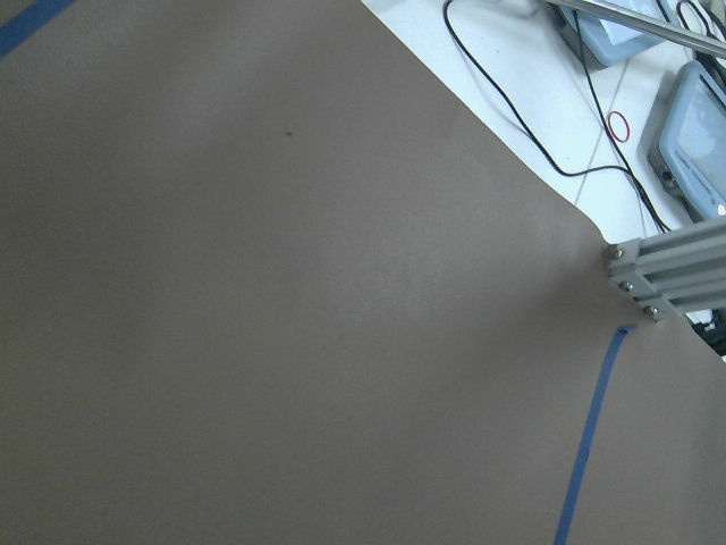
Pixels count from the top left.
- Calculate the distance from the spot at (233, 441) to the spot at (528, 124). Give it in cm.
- 46.4 centimetres
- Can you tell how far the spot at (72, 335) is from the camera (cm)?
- 22.2 centimetres
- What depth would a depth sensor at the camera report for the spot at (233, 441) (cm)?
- 24.4 centimetres
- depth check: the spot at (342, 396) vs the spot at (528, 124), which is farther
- the spot at (528, 124)
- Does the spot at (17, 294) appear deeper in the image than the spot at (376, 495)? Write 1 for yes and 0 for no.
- 0
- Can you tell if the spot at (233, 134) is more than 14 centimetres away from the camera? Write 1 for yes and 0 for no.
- 1
